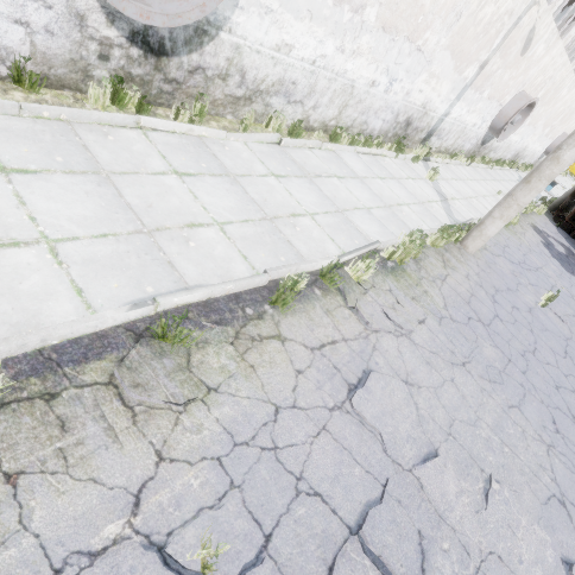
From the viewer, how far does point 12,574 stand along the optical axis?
6.76 ft

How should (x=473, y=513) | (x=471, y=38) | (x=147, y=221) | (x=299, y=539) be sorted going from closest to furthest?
(x=299, y=539)
(x=473, y=513)
(x=147, y=221)
(x=471, y=38)

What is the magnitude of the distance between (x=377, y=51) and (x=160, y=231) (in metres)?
7.26

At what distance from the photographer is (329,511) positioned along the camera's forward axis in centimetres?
313

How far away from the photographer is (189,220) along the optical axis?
4885 millimetres

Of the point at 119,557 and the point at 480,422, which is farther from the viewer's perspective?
the point at 480,422

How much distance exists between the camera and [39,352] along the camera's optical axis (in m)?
2.94

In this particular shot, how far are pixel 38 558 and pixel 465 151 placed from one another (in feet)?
67.0

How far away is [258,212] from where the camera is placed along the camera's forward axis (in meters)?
5.82

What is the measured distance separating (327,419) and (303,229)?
3.26m

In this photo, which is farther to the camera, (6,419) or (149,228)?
(149,228)

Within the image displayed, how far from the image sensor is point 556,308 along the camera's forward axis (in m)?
9.92

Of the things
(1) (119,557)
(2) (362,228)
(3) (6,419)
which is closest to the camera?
(1) (119,557)

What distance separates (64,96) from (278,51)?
3.75 m

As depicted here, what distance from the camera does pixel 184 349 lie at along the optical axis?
3.55 metres

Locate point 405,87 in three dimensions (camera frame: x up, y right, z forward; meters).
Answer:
(5.51, 3.30, 10.66)

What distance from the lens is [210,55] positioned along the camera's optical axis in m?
6.39

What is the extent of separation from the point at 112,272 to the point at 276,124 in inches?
223

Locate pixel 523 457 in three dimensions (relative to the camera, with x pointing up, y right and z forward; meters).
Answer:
(-2.32, 3.21, 4.90)

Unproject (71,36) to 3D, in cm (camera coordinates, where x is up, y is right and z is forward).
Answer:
(312, -267, 505)

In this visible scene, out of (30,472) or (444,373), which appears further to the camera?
(444,373)

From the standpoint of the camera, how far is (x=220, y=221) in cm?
518

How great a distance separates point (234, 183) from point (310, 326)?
9.01ft
